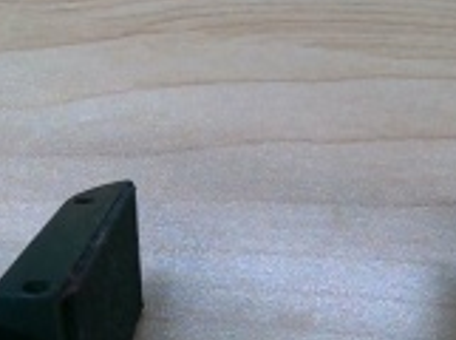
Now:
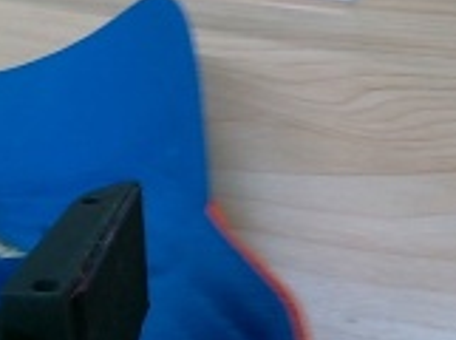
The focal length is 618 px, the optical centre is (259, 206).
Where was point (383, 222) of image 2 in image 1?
[24, 113]
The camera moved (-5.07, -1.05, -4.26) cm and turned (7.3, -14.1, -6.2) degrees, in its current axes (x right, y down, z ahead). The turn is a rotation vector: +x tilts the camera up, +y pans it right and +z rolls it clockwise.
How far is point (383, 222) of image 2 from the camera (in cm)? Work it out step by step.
Same point in image 1: (24, 113)
Lens distortion: small
With the camera's turn undone = (24, 113) rotated by (-7.3, 14.1, 6.2) degrees = (194, 181)
Disparity in x = 194 - 383 = -189 px
Pixels from centre = 194 - 259 = -65 px
Depth = (focal length * move right - pixels from centre * move ahead) / disparity = (618 * (-5.07) - (-65) * (-4.26)) / (-189) = (-3133.26 - 276.9) / (-189) = -3410.16 / (-189) = 18.0 cm
